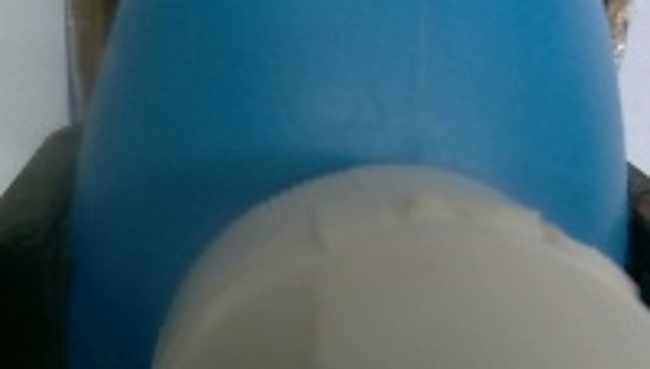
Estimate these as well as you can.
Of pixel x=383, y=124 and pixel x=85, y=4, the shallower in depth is pixel x=383, y=124.
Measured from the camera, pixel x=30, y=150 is 28 centimetres away.
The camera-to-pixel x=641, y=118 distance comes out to 31 centimetres.
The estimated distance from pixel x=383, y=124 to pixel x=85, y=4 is 7 centimetres.
